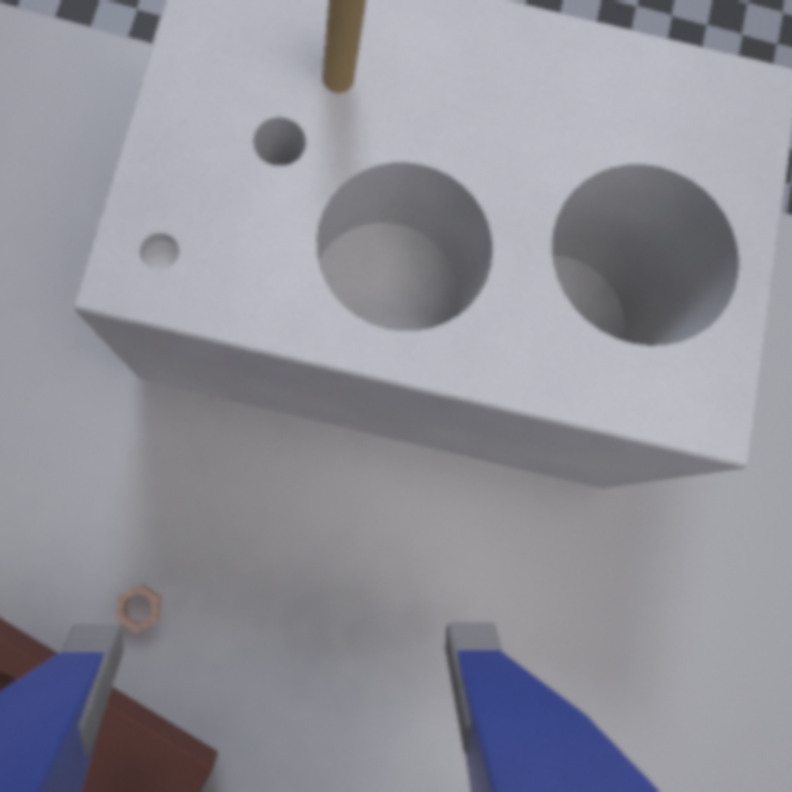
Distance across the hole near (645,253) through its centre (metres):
0.035 m
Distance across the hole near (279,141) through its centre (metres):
0.010 m
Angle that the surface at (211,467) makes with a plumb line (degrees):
90°
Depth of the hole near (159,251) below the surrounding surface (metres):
0.004 m
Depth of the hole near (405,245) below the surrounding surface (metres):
0.029 m
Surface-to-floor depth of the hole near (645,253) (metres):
0.049 m
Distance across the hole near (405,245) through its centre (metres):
0.033 m
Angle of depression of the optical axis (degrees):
77°
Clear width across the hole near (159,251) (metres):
0.007 m
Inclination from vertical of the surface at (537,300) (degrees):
90°
